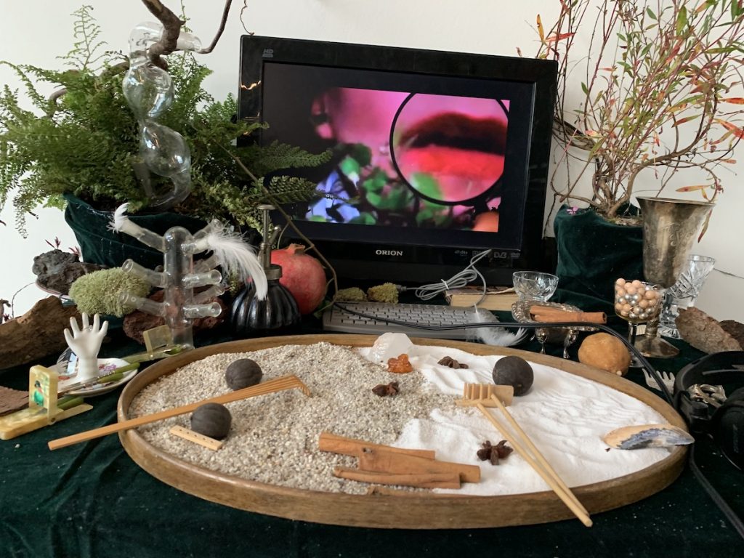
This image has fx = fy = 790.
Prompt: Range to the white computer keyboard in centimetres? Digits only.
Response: 116.1

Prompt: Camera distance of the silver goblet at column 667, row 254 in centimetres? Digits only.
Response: 104.8

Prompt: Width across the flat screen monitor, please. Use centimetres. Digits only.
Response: 40.8

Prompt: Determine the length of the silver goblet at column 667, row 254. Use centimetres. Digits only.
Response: 21.1

